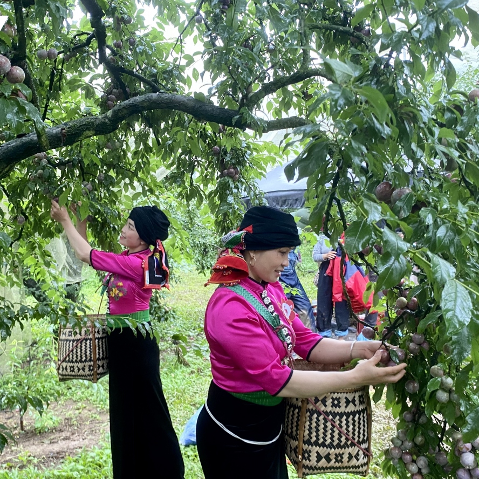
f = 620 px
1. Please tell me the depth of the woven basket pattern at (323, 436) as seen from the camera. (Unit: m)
about 2.07 m
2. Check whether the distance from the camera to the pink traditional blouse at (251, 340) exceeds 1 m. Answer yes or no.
yes
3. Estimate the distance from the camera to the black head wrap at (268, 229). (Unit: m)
about 2.27 m
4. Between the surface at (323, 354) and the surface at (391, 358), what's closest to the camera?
the surface at (391, 358)
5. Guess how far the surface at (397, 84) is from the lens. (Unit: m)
about 1.57 m
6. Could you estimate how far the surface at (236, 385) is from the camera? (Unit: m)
about 2.30 m
